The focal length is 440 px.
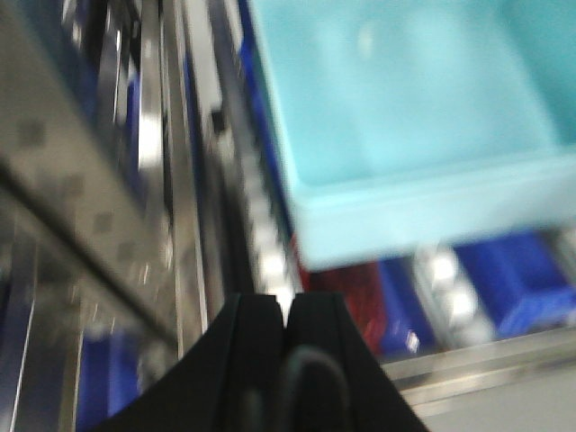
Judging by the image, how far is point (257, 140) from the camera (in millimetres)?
458

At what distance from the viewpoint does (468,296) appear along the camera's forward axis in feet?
1.33

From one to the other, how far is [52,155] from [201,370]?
17.5 centimetres

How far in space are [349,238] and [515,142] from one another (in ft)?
0.68

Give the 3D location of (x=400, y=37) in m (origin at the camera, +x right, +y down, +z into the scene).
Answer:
(0.121, -0.158, 0.442)

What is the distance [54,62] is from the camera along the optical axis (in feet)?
0.58

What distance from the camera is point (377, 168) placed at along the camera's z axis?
0.39m

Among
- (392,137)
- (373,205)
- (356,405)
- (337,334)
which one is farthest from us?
(392,137)

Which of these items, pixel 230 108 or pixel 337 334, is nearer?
pixel 337 334

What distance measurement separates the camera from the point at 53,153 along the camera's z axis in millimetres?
214

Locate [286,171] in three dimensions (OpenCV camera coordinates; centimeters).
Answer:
(0.5, -1.6, 27.4)

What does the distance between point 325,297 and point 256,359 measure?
0.088 ft

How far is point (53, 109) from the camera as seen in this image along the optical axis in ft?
0.62

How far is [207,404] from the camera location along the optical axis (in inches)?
2.71

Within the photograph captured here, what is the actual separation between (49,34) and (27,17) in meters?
0.02

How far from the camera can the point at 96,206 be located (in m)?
0.26

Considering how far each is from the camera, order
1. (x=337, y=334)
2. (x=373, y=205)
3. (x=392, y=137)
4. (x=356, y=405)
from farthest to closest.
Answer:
(x=392, y=137) > (x=373, y=205) > (x=337, y=334) > (x=356, y=405)

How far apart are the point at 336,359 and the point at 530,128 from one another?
0.40m

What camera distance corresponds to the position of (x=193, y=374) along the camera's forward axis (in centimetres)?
7.6

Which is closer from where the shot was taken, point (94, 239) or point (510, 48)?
point (94, 239)

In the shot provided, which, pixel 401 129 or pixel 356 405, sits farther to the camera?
pixel 401 129

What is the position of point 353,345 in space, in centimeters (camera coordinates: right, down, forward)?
(1.5, 2.9, 8.8)
